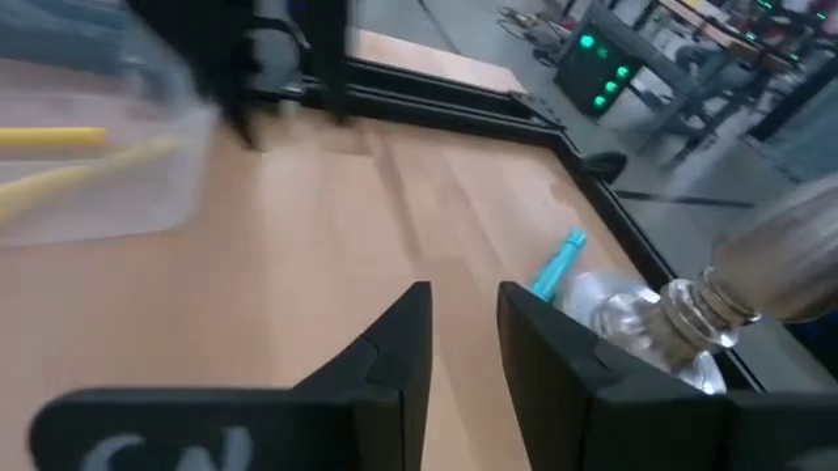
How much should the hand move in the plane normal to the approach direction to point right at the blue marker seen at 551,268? 3.7 inches right, 3.4 inches down
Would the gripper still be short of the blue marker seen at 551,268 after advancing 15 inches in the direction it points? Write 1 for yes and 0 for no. 0
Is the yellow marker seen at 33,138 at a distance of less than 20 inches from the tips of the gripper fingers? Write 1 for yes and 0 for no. 1
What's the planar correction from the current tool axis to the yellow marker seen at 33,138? 8.7 inches left, 1.0 inches up
